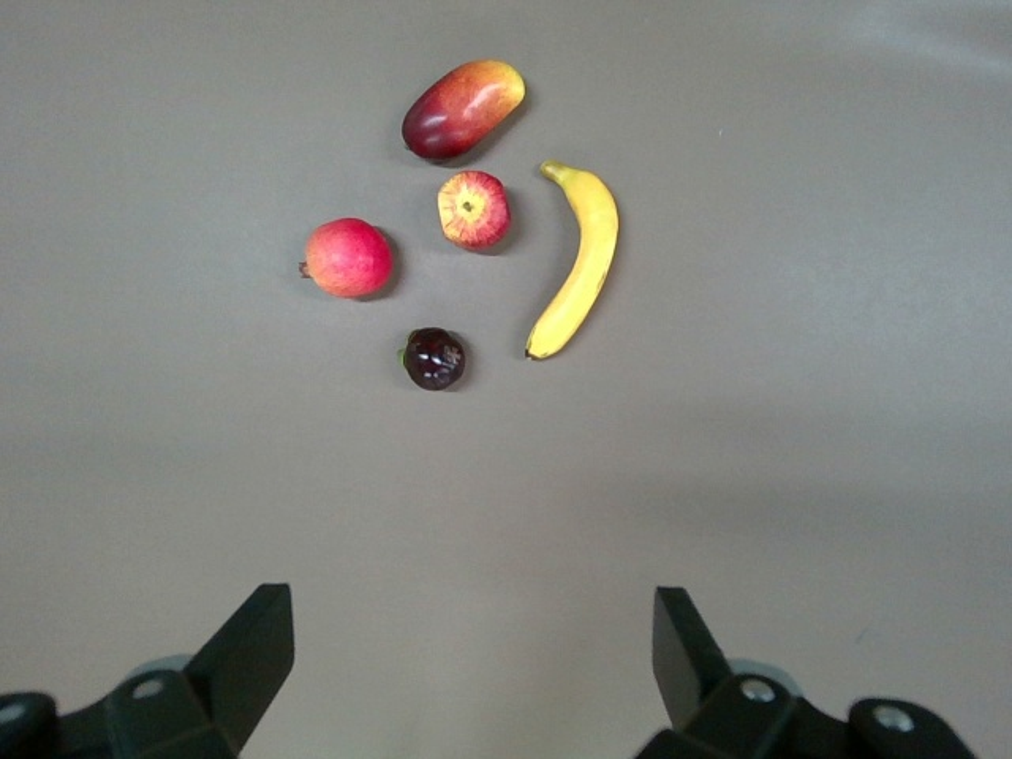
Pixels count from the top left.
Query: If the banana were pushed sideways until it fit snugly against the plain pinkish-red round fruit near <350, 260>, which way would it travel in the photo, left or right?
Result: left
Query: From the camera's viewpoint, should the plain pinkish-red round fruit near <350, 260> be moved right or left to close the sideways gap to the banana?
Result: right
